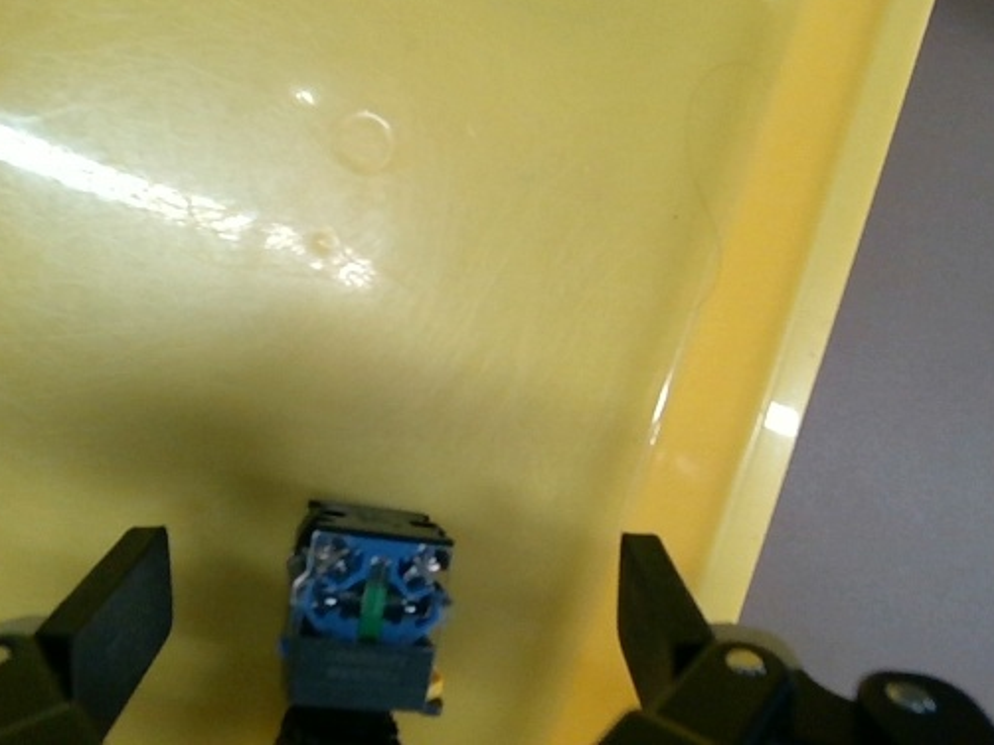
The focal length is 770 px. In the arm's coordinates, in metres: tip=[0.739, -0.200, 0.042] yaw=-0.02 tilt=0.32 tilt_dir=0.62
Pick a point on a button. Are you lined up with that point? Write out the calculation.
Button: pixel (370, 601)
Going straight down, the gripper lands at: (390, 537)
Offset right in the image ~ -0.005 m
Offset up in the image ~ -0.014 m
Image right, in the arm's axes = (cos(yaw), sin(yaw)) = (cos(-0.02), sin(-0.02)) = (1.000, -0.020)
Image up, in the arm's axes = (-sin(yaw), cos(yaw)) = (0.020, 1.000)
Move = offset right * image right + offset up * image up = -0.005 * (1.000, -0.020) + (-0.014) * (0.020, 1.000) = (-0.005, -0.014) m
Goal = tip + move = (0.739, -0.200) + (-0.005, -0.014) = (0.734, -0.214) m
Length of the move = sqrt((-0.005)**2 + (-0.014)**2) = 0.015 m
Lined up (within 0.02 m)? 0.015 < 0.02, so yes
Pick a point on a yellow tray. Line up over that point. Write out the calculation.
Yellow tray: pixel (406, 91)
Going straight down, the gripper lands at: (390, 537)
Offset right in the image ~ 0.009 m
Offset up in the image ~ 0.111 m
Image right, in the arm's axes = (cos(yaw), sin(yaw)) = (cos(-0.02), sin(-0.02)) = (1.000, -0.020)
Image up, in the arm's axes = (-sin(yaw), cos(yaw)) = (0.020, 1.000)
Move = offset right * image right + offset up * image up = 0.009 * (1.000, -0.020) + 0.111 * (0.020, 1.000) = (0.011, 0.111) m
Goal = tip + move = (0.739, -0.200) + (0.011, 0.111) = (0.750, -0.089) m
Length of the move = sqrt(0.011**2 + 0.111**2) = 0.112 m
Lined up already (within 0.02 m)? 0.112 >= 0.02, so no
